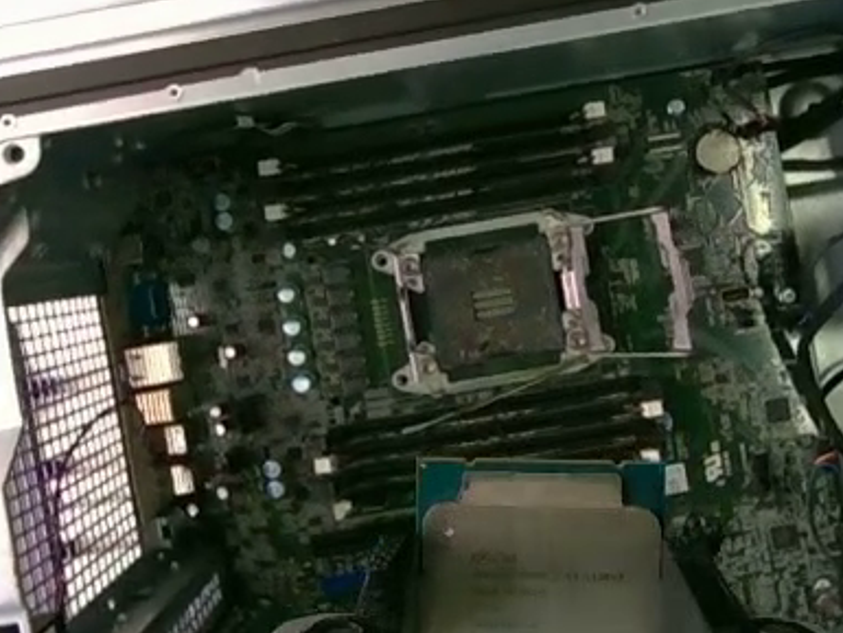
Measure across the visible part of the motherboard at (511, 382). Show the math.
Physical span ≈ 28.6 cm
Edge pixels: (144, 417), (778, 357)
Span in pixels = √((778 − 144)² + (417 − 357)²) = 637 px
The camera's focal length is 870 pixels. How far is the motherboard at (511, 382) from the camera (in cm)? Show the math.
Distance from the camera = focal length × physical span ÷ span in pixels = 870 × 28.6 ÷ 637 = 39.1 cm
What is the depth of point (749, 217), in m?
0.40
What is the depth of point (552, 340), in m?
0.40
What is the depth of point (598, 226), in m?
0.40
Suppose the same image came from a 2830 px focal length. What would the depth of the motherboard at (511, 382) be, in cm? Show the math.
Distance from the camera = focal length × physical span ÷ span in pixels = 2830 × 28.6 ÷ 637 = 127.1 cm
